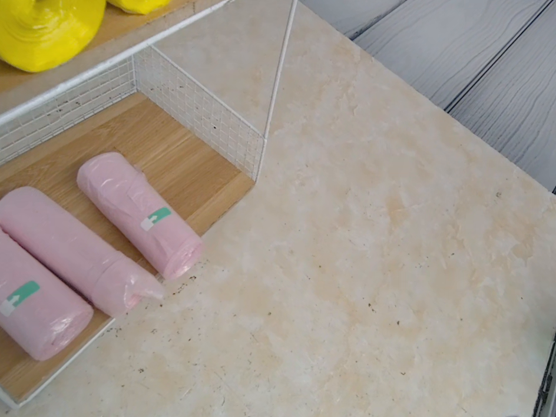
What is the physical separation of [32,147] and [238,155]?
21.4 centimetres

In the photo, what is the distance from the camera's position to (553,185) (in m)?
0.657

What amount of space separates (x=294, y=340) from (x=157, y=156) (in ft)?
0.798

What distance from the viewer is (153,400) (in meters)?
0.341

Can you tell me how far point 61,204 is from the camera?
405 mm

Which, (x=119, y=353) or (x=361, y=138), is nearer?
(x=119, y=353)

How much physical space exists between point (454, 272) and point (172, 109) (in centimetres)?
39.6

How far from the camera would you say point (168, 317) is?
0.380 meters

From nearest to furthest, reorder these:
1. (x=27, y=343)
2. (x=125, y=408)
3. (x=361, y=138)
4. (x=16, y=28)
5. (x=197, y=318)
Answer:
1. (x=16, y=28)
2. (x=27, y=343)
3. (x=125, y=408)
4. (x=197, y=318)
5. (x=361, y=138)

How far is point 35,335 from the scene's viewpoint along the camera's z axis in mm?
301

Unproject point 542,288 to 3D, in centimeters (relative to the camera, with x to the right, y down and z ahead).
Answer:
(35.2, 10.0, 49.9)

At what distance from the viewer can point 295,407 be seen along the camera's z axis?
0.361 meters

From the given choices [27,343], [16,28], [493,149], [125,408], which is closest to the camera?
[16,28]

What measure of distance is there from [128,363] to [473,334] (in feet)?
1.199

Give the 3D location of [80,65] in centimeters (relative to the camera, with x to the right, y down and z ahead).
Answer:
(-8.9, -6.1, 19.0)

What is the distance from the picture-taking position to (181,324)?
37.9 centimetres

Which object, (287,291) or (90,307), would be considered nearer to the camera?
(90,307)

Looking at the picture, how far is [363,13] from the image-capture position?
0.701 meters

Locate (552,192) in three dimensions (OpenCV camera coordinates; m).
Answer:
(0.483, -0.026, 0.659)

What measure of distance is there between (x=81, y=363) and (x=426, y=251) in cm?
38.8

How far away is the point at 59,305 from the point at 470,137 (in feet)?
1.997

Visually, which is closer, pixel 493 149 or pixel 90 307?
pixel 90 307

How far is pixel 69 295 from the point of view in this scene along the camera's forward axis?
1.065 feet
